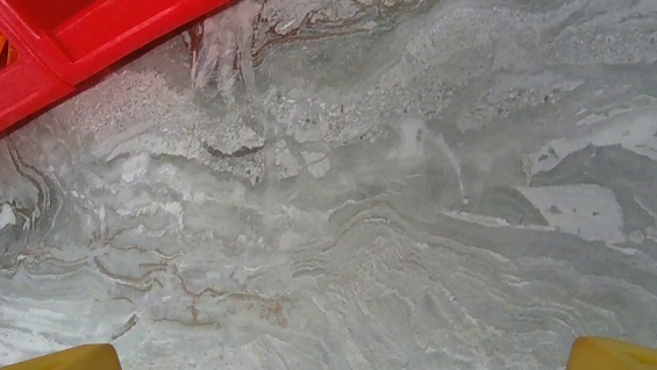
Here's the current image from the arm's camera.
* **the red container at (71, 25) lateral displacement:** left 142 mm
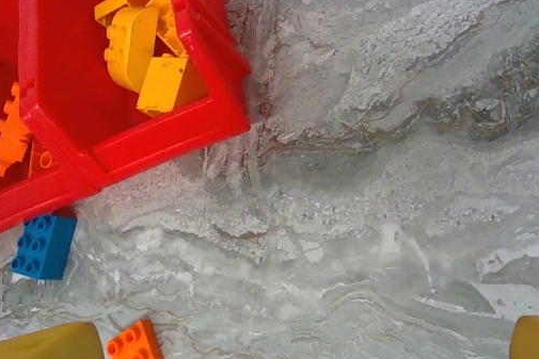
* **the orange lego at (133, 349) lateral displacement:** left 109 mm
